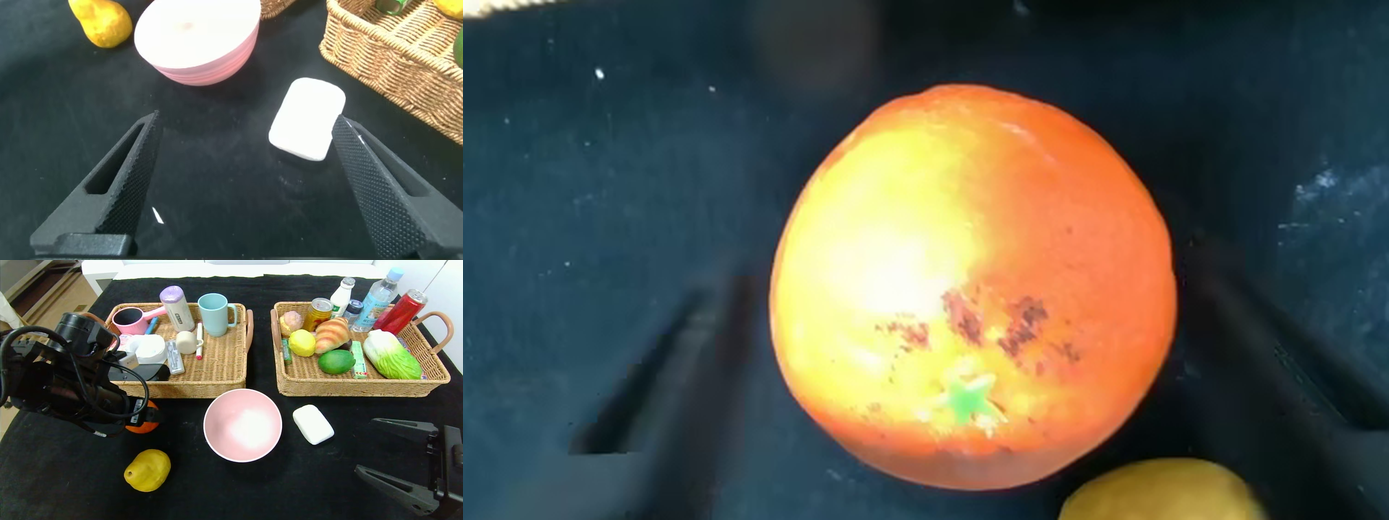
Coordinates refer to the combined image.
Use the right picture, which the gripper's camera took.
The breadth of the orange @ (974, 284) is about 62 mm.
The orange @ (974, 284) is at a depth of 77 mm.
